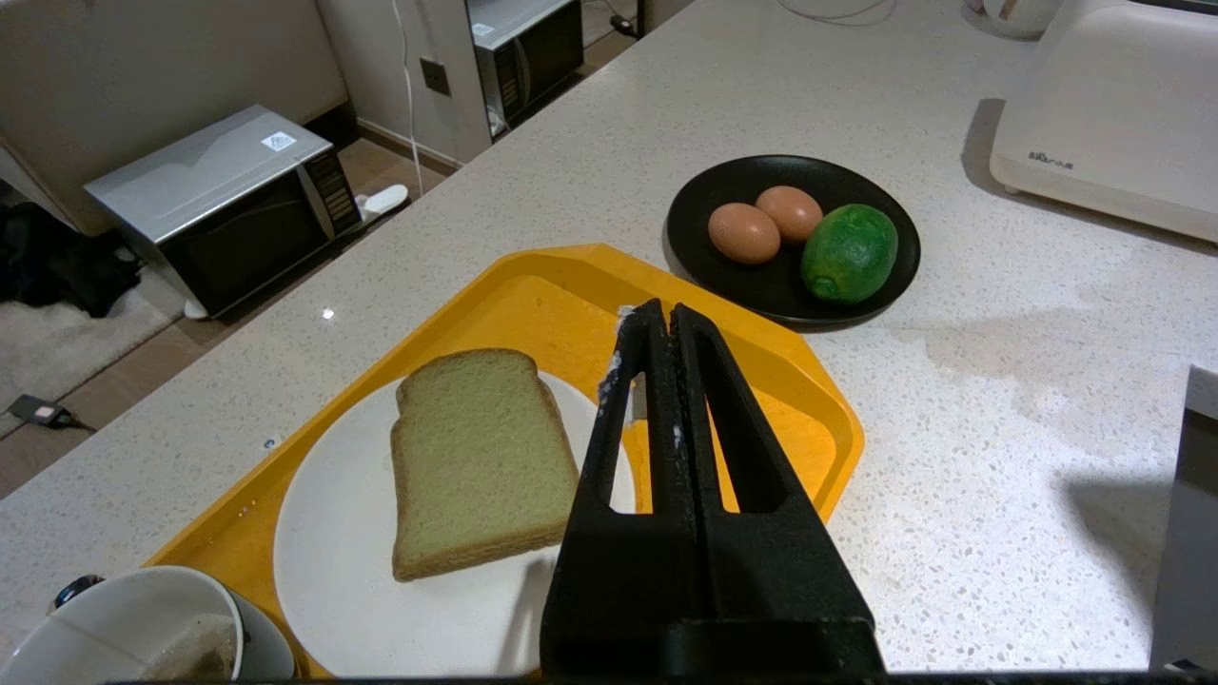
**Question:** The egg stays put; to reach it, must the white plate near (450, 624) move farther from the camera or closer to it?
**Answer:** farther

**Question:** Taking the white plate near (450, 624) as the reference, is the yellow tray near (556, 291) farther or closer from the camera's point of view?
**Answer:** farther

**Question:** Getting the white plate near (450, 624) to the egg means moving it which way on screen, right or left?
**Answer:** right

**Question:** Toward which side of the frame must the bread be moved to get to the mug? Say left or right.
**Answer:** left

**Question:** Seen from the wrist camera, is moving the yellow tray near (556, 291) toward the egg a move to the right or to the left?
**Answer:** right

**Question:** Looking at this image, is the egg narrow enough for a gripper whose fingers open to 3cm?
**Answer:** no

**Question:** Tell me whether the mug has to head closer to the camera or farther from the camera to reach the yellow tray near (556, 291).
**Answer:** farther

